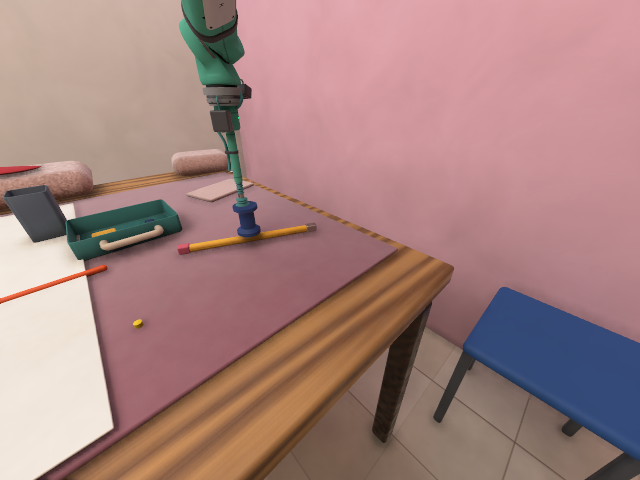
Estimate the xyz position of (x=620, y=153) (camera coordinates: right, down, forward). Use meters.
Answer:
(0.779, -0.224, 0.639)

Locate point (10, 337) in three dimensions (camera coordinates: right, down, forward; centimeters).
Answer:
(-46.5, 14.6, 37.0)

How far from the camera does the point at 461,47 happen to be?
0.800 m

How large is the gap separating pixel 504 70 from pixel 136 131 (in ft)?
6.376

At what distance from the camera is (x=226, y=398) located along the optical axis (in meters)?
0.308

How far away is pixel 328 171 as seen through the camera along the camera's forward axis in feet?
4.732

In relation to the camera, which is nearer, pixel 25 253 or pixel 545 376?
pixel 25 253

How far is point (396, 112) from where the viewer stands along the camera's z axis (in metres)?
1.029

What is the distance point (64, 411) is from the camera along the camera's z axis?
28.3cm

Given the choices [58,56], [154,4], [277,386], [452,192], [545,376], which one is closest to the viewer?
[277,386]

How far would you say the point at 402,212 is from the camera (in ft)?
3.852

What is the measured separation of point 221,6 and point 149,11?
1.742 m

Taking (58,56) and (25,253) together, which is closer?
(25,253)

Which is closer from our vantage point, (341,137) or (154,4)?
(341,137)

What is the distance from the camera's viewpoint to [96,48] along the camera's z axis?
1.346 m

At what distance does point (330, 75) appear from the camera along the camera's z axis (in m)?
1.203

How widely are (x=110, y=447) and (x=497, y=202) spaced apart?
1.111 metres

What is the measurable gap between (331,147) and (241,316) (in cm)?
115.9

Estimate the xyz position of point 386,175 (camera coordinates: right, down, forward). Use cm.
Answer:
(31.5, -30.6, 116.8)

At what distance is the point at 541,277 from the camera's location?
85.8 centimetres

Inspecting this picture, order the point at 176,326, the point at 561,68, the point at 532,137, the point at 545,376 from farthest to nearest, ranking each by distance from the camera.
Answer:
the point at 532,137 > the point at 561,68 > the point at 545,376 > the point at 176,326

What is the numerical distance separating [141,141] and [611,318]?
2.420 meters

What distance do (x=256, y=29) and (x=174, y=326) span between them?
176.7cm
